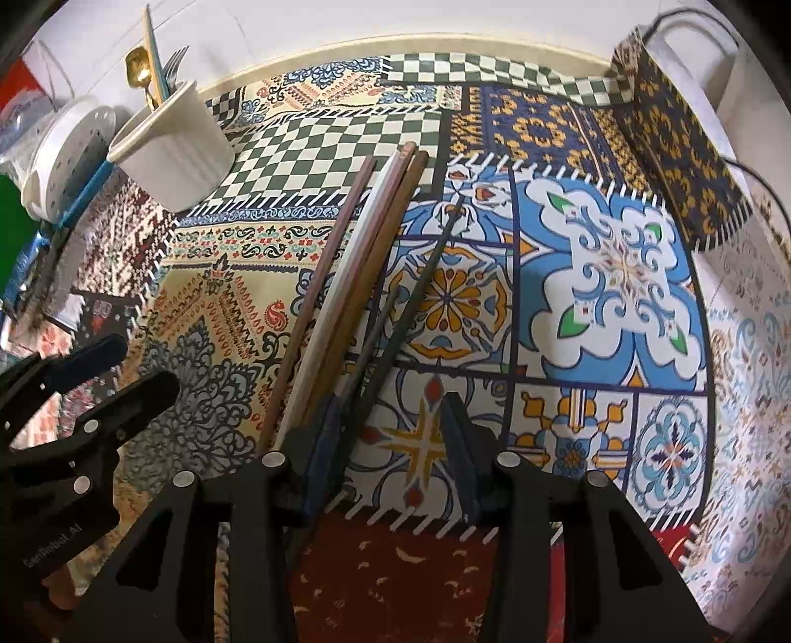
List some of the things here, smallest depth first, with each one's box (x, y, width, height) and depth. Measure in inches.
- patterned tablecloth: [46, 53, 745, 589], 5.0 in
- brown wooden stick: [305, 151, 124, 266], 5.4 in
- white ceramic cup: [107, 81, 127, 131], 6.2 in
- wooden chopstick: [275, 141, 141, 307], 6.3 in

